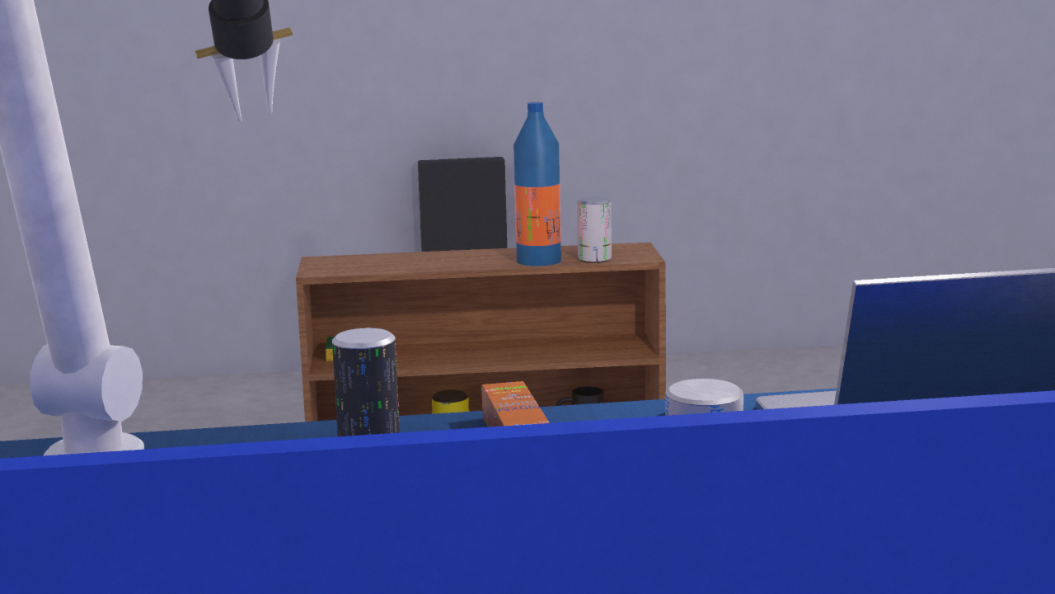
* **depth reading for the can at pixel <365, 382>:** 5 ft.
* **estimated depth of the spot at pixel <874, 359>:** 5 ft.
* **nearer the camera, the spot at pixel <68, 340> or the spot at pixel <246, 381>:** The spot at pixel <68, 340>.
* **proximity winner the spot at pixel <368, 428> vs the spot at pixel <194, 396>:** The spot at pixel <368, 428>.
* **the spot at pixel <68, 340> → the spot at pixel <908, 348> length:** 3 ft.
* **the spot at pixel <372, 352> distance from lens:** 5 ft.
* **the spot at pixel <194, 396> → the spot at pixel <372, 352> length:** 11 ft.
